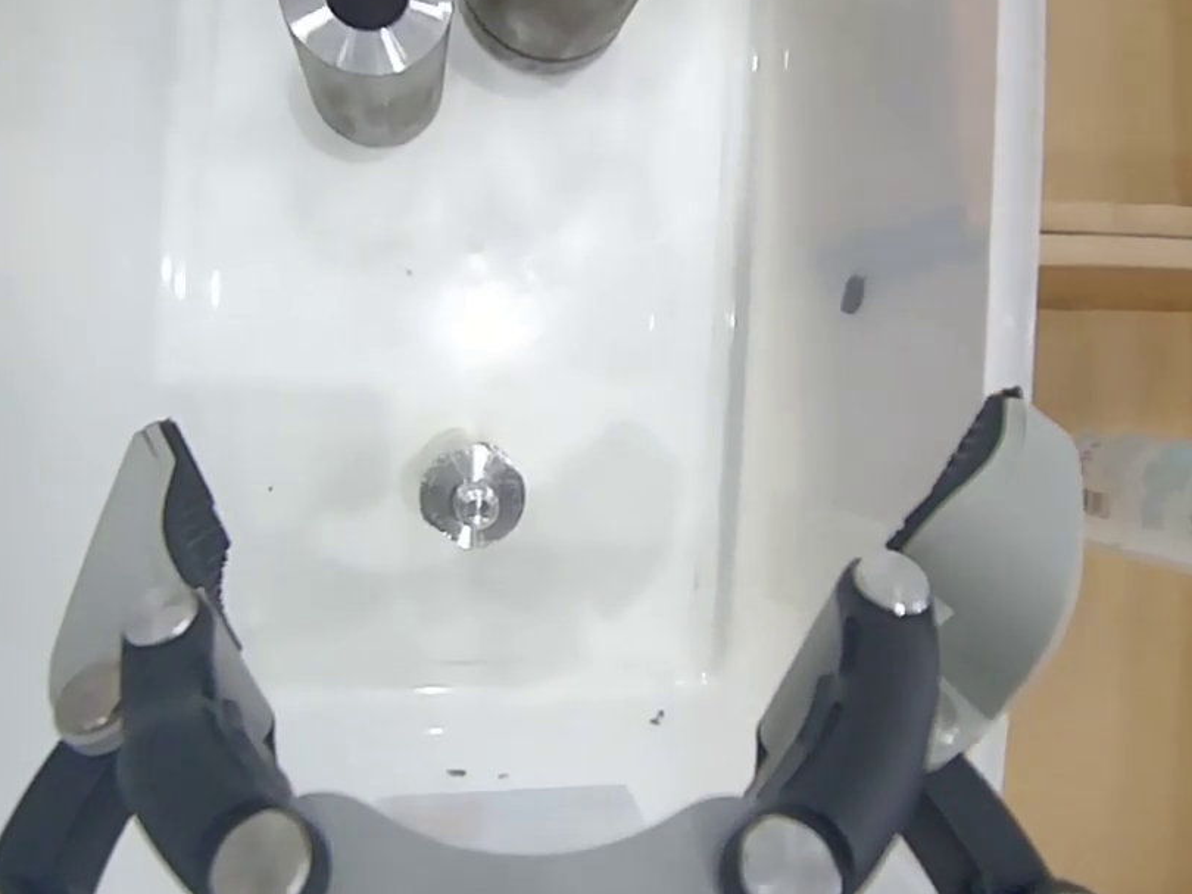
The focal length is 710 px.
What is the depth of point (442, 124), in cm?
20.6
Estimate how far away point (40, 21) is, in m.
0.138
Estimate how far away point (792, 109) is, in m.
0.208
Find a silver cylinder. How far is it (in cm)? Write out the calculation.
Location: (364, 25)
Opposite edges: (287, 26), (449, 26)
Size in the image = 449 − 287 = 162 px
Physical size ≈ 3.5 cm
Distance from the camera = focal length × physical size / size in the image = 710 × 3.5 / 162 = 15.3 cm
